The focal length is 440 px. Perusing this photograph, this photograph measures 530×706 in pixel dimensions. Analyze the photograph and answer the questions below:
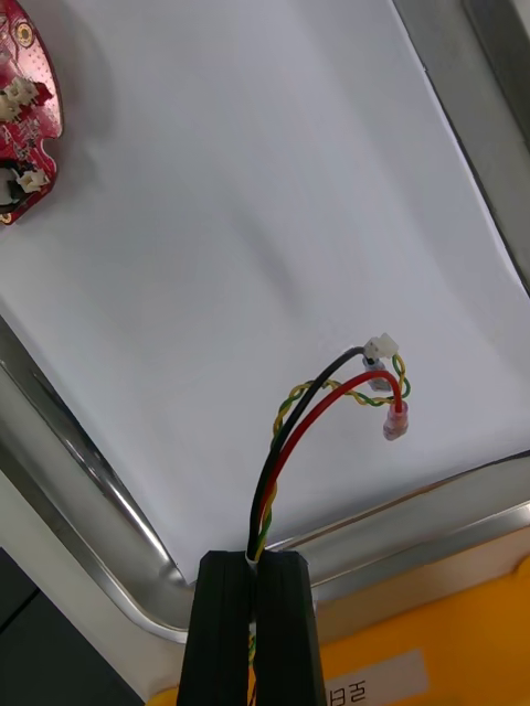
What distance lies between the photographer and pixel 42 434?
0.700 ft

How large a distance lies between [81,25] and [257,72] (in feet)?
0.233

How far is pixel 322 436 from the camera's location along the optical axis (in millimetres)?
206

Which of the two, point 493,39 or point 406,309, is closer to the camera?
point 493,39

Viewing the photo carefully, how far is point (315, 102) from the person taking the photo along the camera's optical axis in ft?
0.541

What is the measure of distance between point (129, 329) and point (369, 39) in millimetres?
151

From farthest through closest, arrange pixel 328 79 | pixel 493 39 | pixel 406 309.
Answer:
pixel 406 309 > pixel 328 79 > pixel 493 39

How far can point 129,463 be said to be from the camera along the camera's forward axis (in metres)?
0.226

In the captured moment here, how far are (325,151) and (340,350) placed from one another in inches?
3.21

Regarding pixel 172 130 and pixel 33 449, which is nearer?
pixel 172 130

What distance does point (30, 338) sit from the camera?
0.692 ft

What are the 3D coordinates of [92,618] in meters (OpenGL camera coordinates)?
(-0.101, -0.164, -0.266)

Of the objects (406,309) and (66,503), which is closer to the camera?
(406,309)

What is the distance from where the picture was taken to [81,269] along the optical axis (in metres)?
0.197

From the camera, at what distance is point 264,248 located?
18.4 centimetres

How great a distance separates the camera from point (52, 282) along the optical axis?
200mm

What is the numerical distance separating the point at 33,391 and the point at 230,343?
102mm

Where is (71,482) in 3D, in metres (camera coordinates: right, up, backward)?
(-0.092, -0.065, -0.217)

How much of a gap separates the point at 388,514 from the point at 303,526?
0.143 feet

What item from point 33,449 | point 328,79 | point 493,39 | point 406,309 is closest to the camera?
point 493,39

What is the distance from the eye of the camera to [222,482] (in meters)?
0.221

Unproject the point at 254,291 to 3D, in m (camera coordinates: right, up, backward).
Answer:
(0.000, 0.026, -0.190)

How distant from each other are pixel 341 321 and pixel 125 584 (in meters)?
0.168
